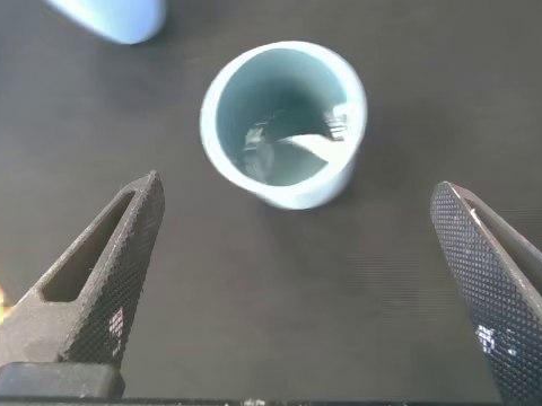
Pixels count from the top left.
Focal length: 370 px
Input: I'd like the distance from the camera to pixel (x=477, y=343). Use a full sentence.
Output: From where the picture was taken, pixel (x=477, y=343) is about 23.2 cm away.
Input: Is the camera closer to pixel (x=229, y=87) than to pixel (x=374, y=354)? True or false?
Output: True.
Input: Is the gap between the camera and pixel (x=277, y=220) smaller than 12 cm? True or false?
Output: False.
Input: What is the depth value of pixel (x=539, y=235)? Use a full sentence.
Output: Seen from the camera, pixel (x=539, y=235) lies at a depth of 23.3 cm.
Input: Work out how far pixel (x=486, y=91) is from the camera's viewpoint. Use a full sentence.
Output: Pixel (x=486, y=91) appears at a camera distance of 25.0 cm.
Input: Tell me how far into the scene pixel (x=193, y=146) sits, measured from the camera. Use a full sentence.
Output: The z-distance from the camera to pixel (x=193, y=146) is 28.2 cm.
